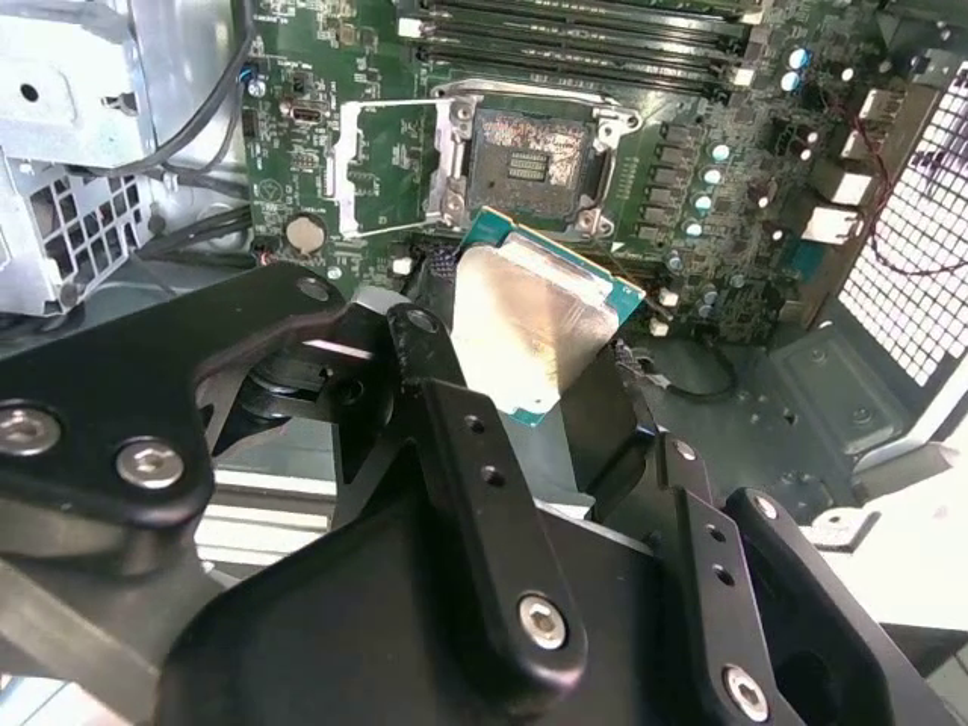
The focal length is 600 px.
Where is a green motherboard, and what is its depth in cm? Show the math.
Pixel: (654, 135)
Edge pixels: (250, 171), (814, 171)
Span in pixels = 814 − 250 = 564 px
True span ≈ 28.8 cm
Depth = focal length × true span ÷ span in pixels = 600 × 28.8 ÷ 564 = 30.6 cm
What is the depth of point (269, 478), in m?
0.227
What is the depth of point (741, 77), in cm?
26.2
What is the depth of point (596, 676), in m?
0.066
